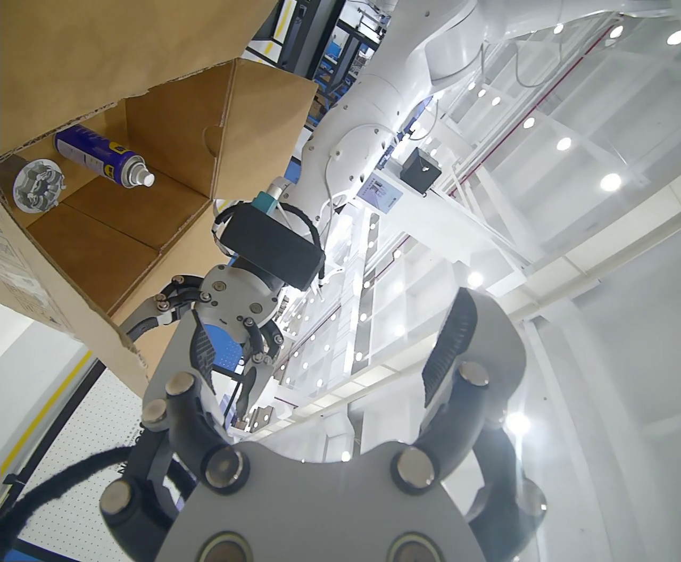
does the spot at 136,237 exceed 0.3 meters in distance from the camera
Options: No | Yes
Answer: Yes
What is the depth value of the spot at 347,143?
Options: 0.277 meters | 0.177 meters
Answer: 0.277 meters
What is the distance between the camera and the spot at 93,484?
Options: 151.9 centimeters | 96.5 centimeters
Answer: 151.9 centimeters
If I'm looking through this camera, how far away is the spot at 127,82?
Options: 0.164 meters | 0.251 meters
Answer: 0.164 meters
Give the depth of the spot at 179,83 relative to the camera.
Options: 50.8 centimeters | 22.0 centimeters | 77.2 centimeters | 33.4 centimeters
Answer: 33.4 centimeters
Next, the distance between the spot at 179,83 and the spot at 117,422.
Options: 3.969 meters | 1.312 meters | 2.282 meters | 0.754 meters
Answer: 2.282 meters
